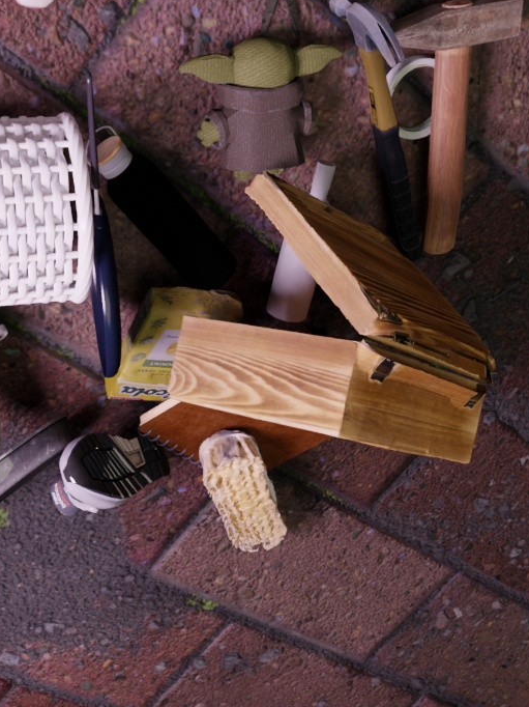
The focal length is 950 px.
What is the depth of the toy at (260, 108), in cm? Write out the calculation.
Edges: (181, 64), (330, 63)
Actual span across the line of sight ≈ 16.0 cm
Span in the image = √((330 - 181)² + (64 - 63)²) = 149 px
Distance from the camera = focal length · actual span / span in the image = 950 · 16.0 / 149 = 102.0 cm
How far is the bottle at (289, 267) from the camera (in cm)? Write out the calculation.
Edges: (321, 162), (285, 322)
Actual span across the line of sight ≈ 19.6 cm
Span in the image = √((321 - 285)² + (322 - 162)²) = 164 px
Distance from the camera = focal length · actual span / span in the image = 950 · 19.6 / 164 = 113.5 cm
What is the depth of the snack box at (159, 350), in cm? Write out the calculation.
Edges: (215, 290), (109, 399)
Actual span across the line of sight ≈ 18.1 cm
Span in the image = √((215 - 109)² + (399 - 290)²) = 152 px
Distance from the camera = focal length · actual span / span in the image = 950 · 18.1 / 152 = 113.1 cm
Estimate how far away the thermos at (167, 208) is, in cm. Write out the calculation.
Edges: (97, 131), (231, 278)
Actual span across the line of sight ≈ 22.1 cm
Span in the image = √((231 - 97)² + (278 - 131)²) = 199 px
Distance from the camera = focal length · actual span / span in the image = 950 · 22.1 / 199 = 105.5 cm
